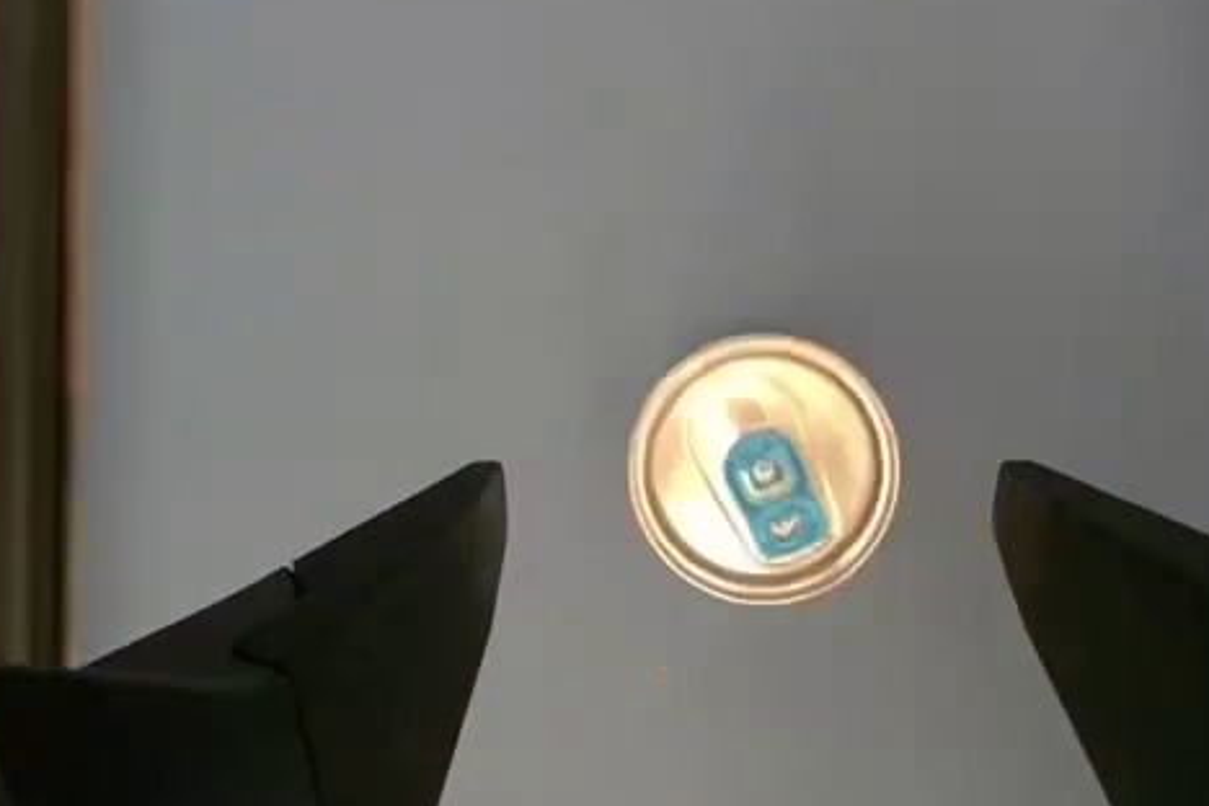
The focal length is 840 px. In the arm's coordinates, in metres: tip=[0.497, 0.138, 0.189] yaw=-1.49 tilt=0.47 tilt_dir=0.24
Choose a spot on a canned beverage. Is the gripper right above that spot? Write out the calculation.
Canned beverage: pixel (765, 471)
Where the gripper would land: (749, 483)
Error right in the picture ≈ 0.003 m
Error up in the picture ≈ 0.002 m
Picture right, in the arm's axes = (cos(yaw), sin(yaw)) = (cos(-1.49), sin(-1.49)) = (0.081, -0.997)
Picture up, in the arm's axes = (-sin(yaw), cos(yaw)) = (0.997, 0.081)
Move = error right × picture right + error up × picture up = 0.003 × (0.081, -0.997) + 0.002 × (0.997, 0.081) = (0.002, -0.003) m
Goal = tip + move = (0.497, 0.138) + (0.002, -0.003) = (0.499, 0.135) m
Distance to move = √(0.002² + (-0.003)²) = 0.004 m
Lined up (within 0.02 m)? 0.004 < 0.02, so yes
